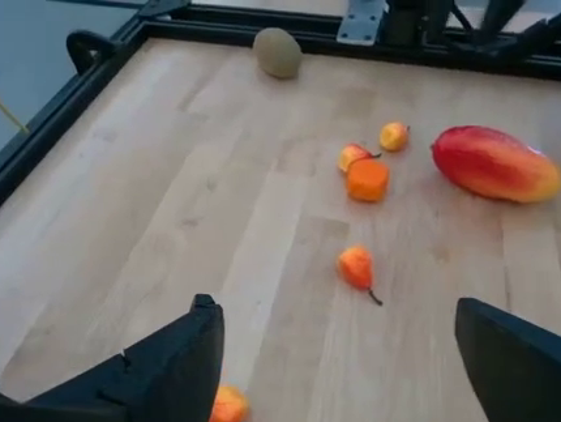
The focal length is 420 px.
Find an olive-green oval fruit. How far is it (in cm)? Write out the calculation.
Position in the image: (277, 50)
Edge pixels: (277, 29), (277, 77)
Size in the image = 77 − 29 = 48 px
Physical size ≈ 5.9 cm
Distance from the camera = focal length × physical size / size in the image = 420 × 5.9 / 48 = 51.6 cm
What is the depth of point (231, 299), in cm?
35.3
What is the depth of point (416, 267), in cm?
36.7
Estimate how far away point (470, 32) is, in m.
0.543
